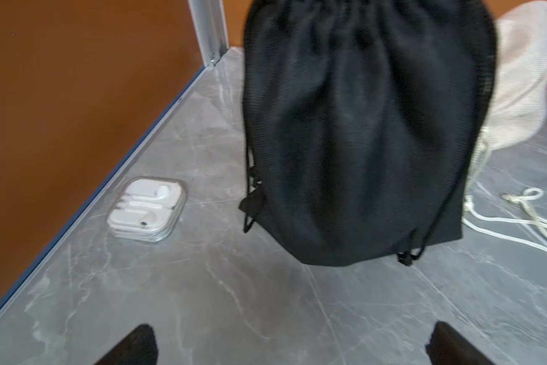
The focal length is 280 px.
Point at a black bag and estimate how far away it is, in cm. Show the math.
Location: (362, 105)
Endpoints: (242, 105), (487, 110)
Apparent size = sqrt((487 - 242)^2 + (110 - 105)^2) = 245 px
True size ≈ 11.1 cm
Distance from the camera = focal length * true size / apparent size = 280 * 11.1 / 245 = 12.7 cm
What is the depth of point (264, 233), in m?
0.27
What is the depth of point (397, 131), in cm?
13.0
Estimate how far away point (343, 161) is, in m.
0.13
